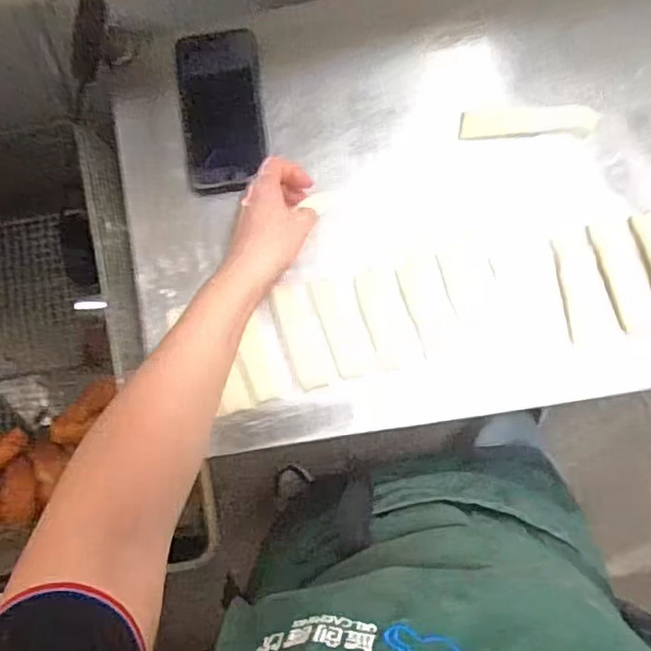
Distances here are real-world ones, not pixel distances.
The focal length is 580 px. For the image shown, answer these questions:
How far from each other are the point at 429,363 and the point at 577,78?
0.31 m

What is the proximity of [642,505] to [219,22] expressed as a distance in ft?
4.20

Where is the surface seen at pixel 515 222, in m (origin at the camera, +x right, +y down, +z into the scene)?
(0.179, -0.097, 0.542)

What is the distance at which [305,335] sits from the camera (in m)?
0.54

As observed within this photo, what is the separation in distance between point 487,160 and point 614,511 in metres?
1.06

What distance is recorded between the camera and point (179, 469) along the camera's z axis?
36.5cm

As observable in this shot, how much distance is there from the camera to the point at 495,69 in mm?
559

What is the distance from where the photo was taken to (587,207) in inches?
21.46

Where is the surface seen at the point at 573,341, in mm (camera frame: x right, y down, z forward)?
(230, 15, 533)

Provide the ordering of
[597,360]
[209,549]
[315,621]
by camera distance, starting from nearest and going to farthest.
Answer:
1. [315,621]
2. [597,360]
3. [209,549]

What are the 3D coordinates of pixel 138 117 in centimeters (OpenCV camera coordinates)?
(-18.7, -20.8, 57.4)

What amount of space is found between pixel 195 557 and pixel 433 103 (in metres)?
0.62

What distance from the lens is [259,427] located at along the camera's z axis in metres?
0.55

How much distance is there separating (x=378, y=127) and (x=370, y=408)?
27.5 centimetres

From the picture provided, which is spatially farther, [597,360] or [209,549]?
[209,549]

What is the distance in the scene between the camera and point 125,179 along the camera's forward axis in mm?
573

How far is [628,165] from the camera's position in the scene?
548 millimetres

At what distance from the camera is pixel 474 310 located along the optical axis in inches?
21.44

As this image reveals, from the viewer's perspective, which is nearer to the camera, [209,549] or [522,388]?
[522,388]

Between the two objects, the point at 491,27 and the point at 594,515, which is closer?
the point at 491,27

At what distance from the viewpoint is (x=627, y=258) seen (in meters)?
0.54

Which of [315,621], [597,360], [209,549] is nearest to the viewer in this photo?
[315,621]

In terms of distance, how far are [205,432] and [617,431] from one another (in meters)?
1.18
